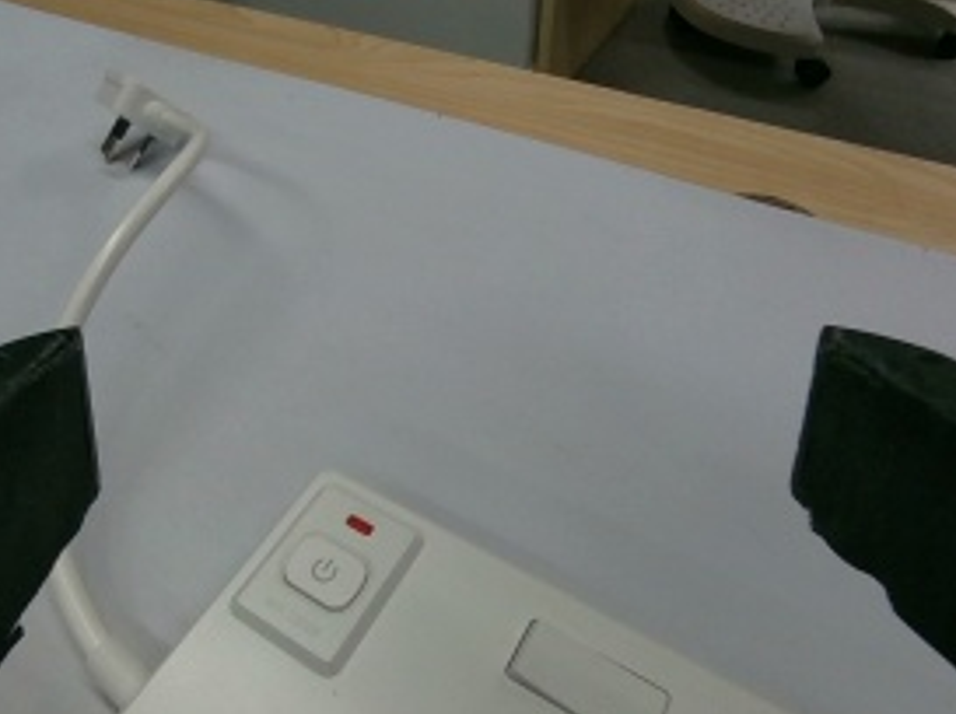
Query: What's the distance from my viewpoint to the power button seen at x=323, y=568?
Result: Roughly 6.7 inches from the viewpoint.
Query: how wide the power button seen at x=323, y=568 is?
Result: Maybe 0.7 inches.
